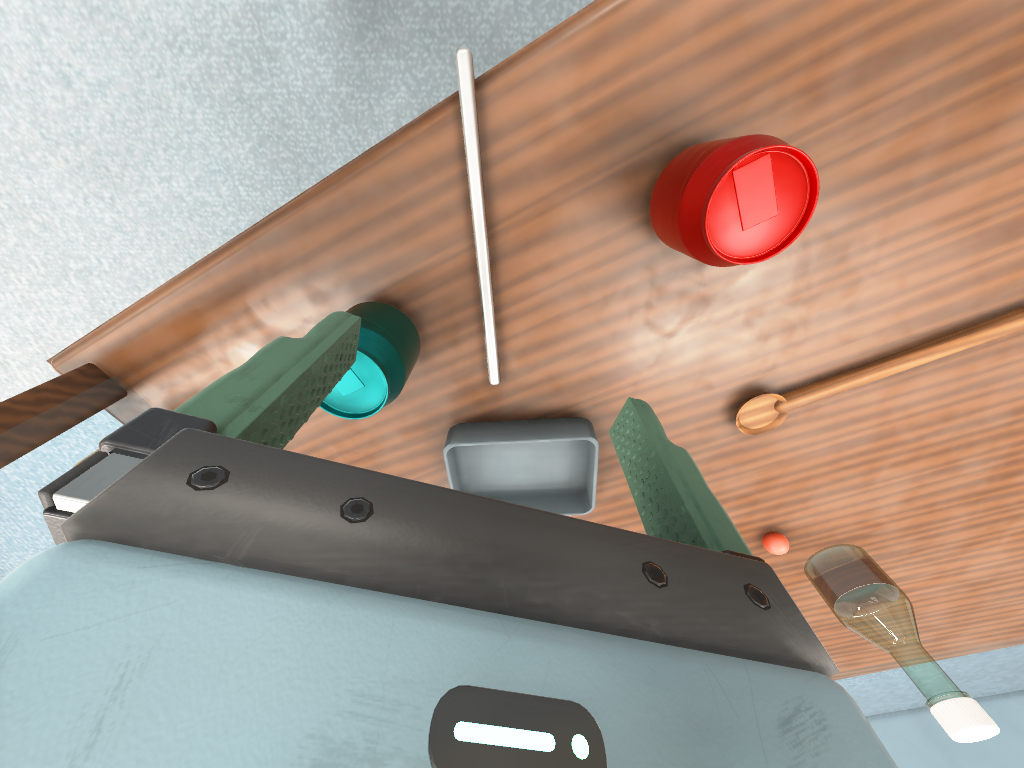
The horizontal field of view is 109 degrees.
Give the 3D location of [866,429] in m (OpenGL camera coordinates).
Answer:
(0.272, -0.035, -0.284)

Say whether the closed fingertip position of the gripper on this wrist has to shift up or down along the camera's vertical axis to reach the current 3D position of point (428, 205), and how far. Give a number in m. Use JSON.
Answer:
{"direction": "up", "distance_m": 0.098}

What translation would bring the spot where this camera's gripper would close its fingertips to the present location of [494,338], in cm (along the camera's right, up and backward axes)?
(-0.5, 2.7, -8.7)

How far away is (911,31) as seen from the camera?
171 mm

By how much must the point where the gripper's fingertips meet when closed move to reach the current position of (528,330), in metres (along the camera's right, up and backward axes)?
(0.018, 0.033, -0.092)

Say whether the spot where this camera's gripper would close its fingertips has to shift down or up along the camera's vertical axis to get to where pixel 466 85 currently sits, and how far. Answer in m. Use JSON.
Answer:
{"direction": "up", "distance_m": 0.139}

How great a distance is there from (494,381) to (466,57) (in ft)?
0.561

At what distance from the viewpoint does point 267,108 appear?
0.906m

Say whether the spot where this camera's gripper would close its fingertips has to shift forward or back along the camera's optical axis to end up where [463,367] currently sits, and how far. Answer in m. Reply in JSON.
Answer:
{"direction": "forward", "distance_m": 0.106}

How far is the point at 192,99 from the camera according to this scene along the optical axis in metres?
0.897

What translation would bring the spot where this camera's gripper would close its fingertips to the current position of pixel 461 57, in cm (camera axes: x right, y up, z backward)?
(-1.7, 14.8, -1.7)

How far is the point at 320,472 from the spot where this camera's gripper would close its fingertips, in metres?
0.098

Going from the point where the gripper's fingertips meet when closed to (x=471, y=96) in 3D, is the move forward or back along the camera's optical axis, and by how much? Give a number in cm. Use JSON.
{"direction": "forward", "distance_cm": 2.5}

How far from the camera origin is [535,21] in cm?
82.7

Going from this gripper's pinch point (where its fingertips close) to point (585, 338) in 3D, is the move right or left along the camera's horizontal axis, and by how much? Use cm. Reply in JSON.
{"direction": "right", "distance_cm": 5.6}

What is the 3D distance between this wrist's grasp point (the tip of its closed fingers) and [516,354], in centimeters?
10.3

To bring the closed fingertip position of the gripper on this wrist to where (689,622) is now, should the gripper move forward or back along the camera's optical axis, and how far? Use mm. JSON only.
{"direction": "back", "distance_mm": 95}

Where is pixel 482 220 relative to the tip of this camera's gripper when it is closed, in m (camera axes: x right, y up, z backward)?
(-0.010, 0.088, -0.052)
